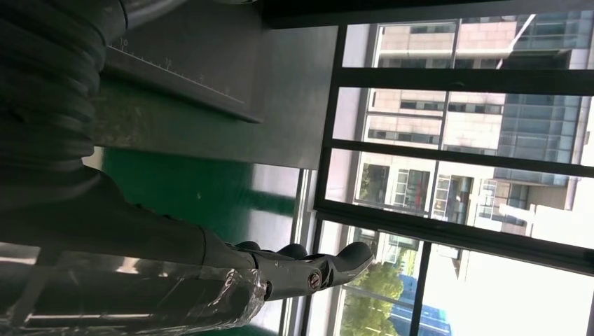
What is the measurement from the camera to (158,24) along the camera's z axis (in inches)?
11.43
